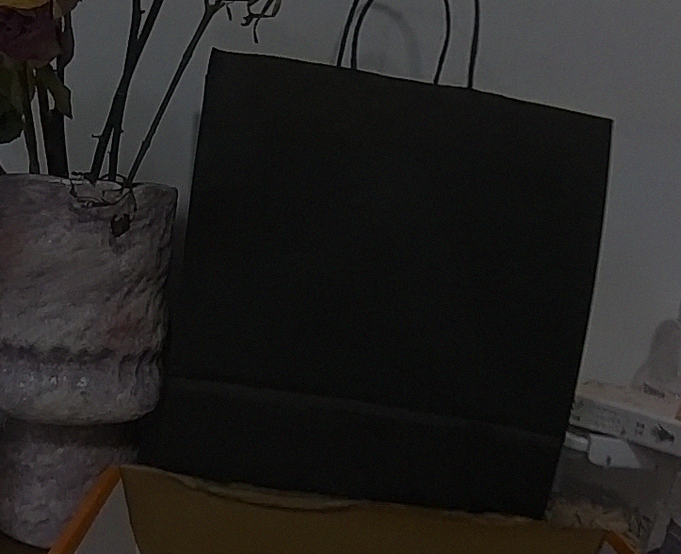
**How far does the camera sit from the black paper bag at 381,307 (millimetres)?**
I'd say 416 mm.

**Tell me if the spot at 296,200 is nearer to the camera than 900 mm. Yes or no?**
yes

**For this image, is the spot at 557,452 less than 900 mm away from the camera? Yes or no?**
yes

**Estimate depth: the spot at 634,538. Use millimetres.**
459 mm.

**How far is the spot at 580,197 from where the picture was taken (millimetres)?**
Close to 414 mm.

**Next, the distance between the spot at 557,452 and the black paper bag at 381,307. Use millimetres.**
Around 146 mm.

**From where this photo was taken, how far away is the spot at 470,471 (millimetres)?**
Its depth is about 423 mm.

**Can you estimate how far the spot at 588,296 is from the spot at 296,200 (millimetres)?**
It comes to 186 mm.

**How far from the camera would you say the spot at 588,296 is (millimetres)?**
Roughly 417 mm from the viewpoint.

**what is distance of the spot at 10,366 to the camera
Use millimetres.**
377 mm, roughly.

